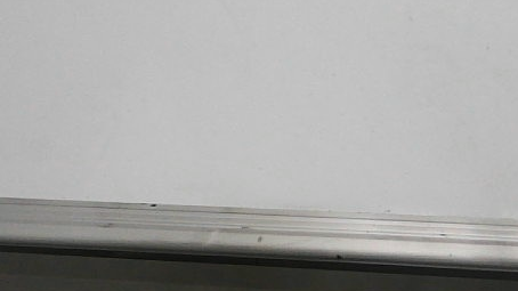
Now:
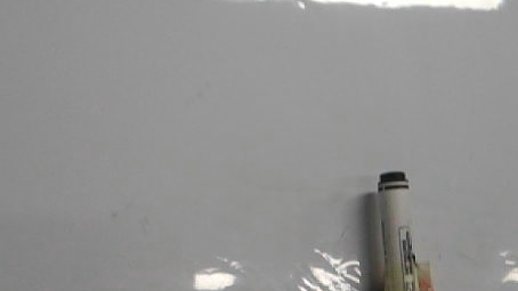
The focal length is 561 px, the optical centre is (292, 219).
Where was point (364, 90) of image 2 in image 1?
out of view
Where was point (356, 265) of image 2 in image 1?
out of view
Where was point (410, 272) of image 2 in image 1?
out of view
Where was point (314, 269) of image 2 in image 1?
out of view
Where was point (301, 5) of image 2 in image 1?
out of view
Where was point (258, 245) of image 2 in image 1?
out of view
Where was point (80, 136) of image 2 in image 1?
out of view
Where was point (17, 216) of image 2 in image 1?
out of view
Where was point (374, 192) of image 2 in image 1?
out of view
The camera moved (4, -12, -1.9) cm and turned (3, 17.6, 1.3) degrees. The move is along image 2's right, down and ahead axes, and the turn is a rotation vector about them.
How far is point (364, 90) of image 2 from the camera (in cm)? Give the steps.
Same point in image 1: out of view, so can't triangulate
Depth by eye ~ 29.6 cm
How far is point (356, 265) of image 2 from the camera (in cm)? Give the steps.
Same point in image 1: out of view, so can't triangulate
Depth by eye ~ 29.0 cm
